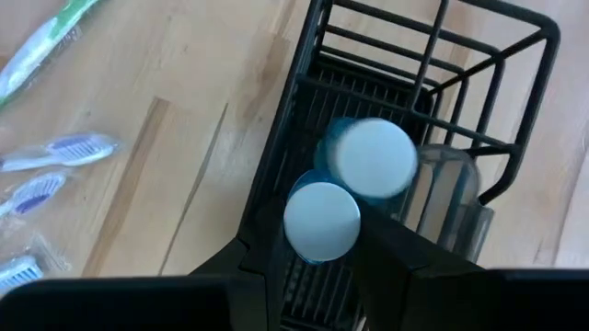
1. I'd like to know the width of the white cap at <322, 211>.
~21 mm
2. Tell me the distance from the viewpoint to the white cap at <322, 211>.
~83 mm
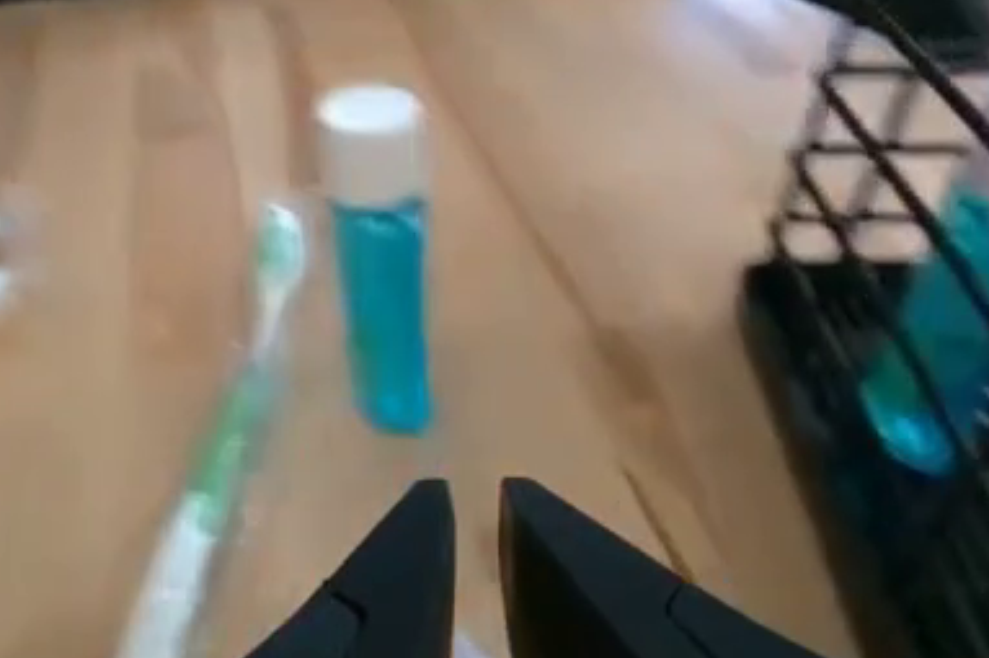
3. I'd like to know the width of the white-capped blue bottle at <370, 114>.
~20 mm
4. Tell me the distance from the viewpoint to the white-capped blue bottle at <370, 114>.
~180 mm
